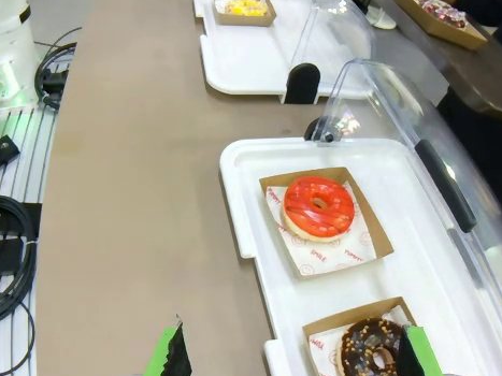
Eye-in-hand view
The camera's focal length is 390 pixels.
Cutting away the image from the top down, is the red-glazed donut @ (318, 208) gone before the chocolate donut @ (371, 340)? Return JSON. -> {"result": "yes"}
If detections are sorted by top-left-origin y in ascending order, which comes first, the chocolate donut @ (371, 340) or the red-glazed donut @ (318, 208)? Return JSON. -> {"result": "the red-glazed donut"}
